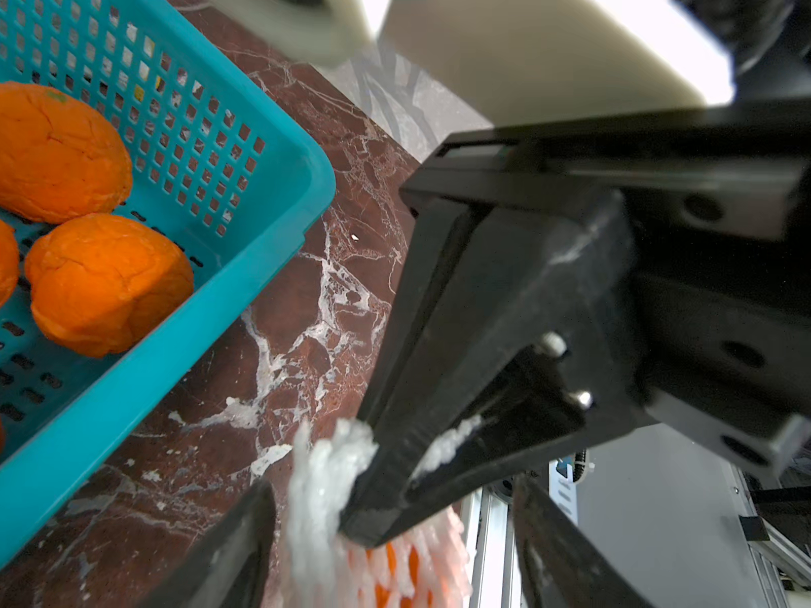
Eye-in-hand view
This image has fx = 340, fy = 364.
[request] To move the blue basket at column 234, row 176 away from the middle of the image, do I slide it left or right?
A) right B) left
[reply] B
[request] In the camera's view, which way, left or right, should the orange at column 35, row 150 be pushed to move it away from the gripper?
A) left B) right
[reply] A
